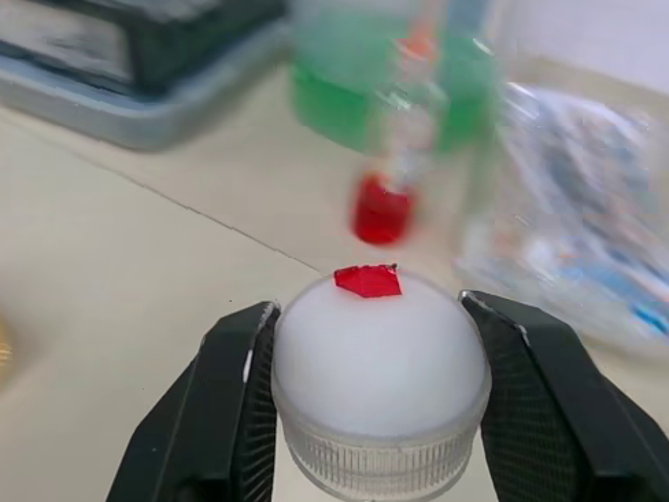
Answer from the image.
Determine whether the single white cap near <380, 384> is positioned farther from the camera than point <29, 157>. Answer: No.
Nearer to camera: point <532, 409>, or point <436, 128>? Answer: Point <532, 409>.
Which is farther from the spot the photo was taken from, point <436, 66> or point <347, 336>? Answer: Point <436, 66>.
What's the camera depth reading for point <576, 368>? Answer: Approximately 6.8 centimetres.
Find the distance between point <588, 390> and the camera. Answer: Approximately 6.5 centimetres.
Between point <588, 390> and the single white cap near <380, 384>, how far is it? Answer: Approximately 2.7 centimetres.
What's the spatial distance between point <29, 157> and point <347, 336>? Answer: Approximately 35.5 centimetres.
